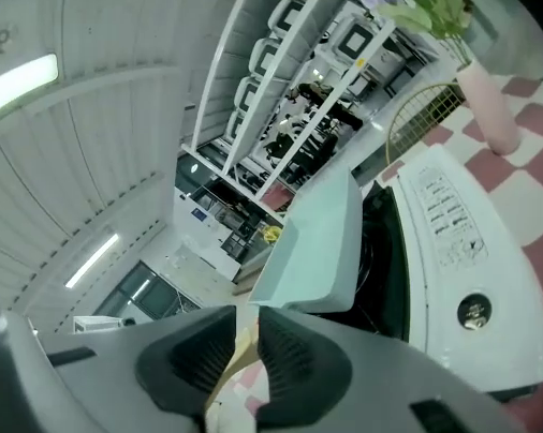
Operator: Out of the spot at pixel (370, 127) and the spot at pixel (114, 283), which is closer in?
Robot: the spot at pixel (370, 127)
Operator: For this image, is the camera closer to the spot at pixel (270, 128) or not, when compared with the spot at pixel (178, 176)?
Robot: yes
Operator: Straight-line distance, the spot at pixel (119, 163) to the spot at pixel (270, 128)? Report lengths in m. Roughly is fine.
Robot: 2.1 metres
